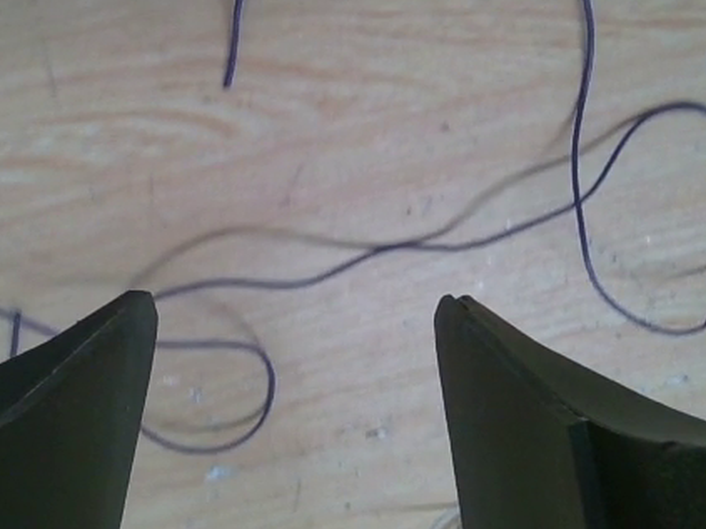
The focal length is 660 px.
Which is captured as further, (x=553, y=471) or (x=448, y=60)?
(x=448, y=60)

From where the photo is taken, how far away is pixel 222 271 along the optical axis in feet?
0.71

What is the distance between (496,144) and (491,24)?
1.53 inches

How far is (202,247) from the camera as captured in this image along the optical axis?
0.21 meters

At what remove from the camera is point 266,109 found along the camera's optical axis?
0.19m

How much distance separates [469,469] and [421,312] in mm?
126

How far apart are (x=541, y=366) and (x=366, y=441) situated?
18.5 centimetres

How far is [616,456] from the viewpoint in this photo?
67mm

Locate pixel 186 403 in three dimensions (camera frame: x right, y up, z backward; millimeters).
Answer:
(-63, -52, -245)

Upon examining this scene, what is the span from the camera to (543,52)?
0.665ft

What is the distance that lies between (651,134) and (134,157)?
170mm

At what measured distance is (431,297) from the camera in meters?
0.24

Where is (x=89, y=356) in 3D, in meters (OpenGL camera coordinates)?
(-0.042, -0.015, -0.102)

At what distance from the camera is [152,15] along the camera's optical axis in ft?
0.56

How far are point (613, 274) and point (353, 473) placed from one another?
0.436 feet

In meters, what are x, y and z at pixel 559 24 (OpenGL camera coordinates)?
(0.062, 0.072, -0.199)

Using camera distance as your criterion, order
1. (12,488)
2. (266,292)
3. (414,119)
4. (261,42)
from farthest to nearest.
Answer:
1. (266,292)
2. (414,119)
3. (261,42)
4. (12,488)

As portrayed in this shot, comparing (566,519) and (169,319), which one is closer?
(566,519)

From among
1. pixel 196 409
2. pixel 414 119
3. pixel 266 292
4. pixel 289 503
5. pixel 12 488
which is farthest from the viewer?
pixel 289 503

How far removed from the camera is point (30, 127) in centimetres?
17.9

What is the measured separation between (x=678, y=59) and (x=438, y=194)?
8.6 centimetres

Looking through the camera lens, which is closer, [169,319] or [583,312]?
[169,319]

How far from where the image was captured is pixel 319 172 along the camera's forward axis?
0.21 m
